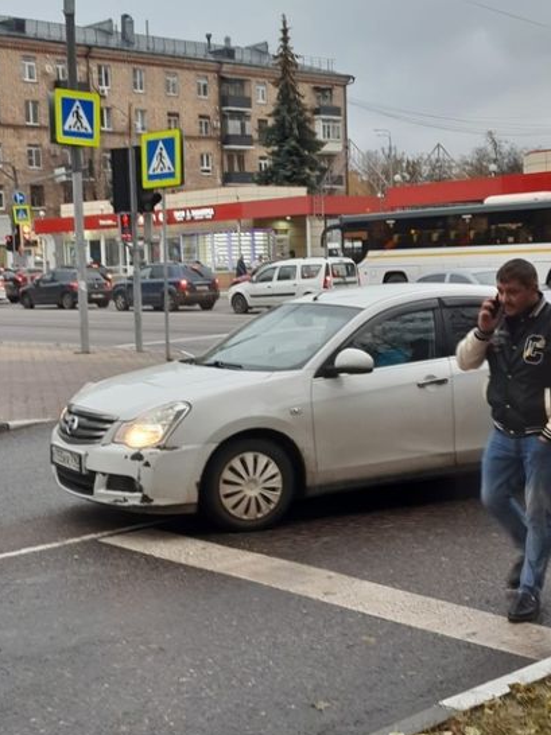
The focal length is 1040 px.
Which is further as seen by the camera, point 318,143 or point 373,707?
point 318,143

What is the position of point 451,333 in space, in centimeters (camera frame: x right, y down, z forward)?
(123, -24, 729)

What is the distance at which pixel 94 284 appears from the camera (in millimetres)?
40726

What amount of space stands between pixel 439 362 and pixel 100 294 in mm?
34544

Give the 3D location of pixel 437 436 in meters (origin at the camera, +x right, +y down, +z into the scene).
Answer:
(1.09, 0.47, 7.02)

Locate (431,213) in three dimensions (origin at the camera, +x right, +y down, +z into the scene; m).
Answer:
(5.29, -5.22, 35.18)

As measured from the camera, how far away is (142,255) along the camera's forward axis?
2420 inches

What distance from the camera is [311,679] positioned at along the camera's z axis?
428 cm

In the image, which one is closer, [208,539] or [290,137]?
[208,539]

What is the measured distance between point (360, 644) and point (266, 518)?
1.93 metres

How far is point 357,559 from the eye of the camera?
5.94m

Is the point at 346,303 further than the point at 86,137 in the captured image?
No

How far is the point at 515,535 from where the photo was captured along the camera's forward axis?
5.14m

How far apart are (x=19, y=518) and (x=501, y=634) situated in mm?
3551

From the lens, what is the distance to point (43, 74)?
7657 centimetres

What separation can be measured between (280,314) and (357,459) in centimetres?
146

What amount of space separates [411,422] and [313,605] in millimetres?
2063

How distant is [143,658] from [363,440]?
2648 millimetres

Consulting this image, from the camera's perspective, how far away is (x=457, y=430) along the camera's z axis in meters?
7.09

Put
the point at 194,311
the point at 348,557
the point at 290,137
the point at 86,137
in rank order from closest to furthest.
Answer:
the point at 348,557 → the point at 86,137 → the point at 194,311 → the point at 290,137

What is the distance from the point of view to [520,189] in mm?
43682

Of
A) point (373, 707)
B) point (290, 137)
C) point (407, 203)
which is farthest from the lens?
point (290, 137)

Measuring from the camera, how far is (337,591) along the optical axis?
5.37 meters
